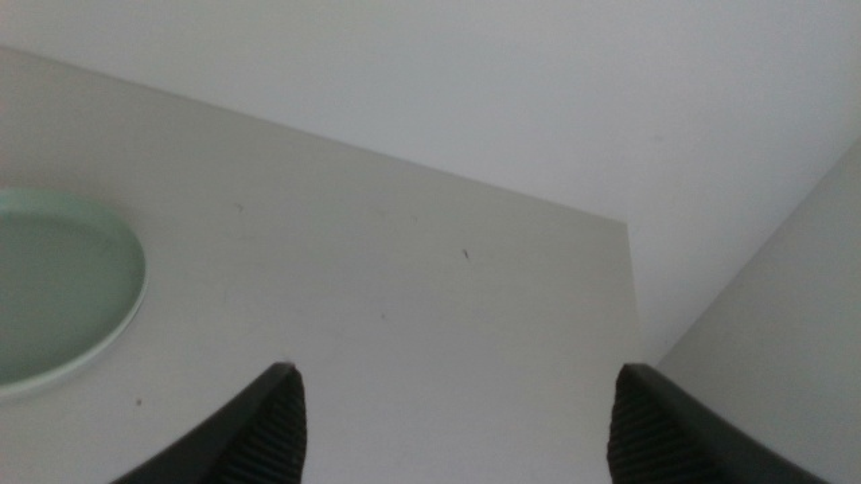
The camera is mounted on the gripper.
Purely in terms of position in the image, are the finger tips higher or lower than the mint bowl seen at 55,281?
Lower
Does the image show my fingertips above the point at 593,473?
Yep
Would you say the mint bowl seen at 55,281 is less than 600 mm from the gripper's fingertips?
Yep
